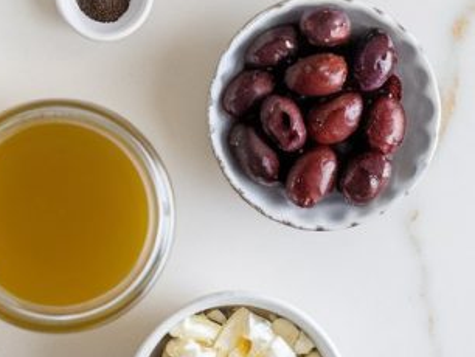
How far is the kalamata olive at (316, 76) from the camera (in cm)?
83.4
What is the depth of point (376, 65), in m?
0.839
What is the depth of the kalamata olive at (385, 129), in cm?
83.7
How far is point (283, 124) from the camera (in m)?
0.834
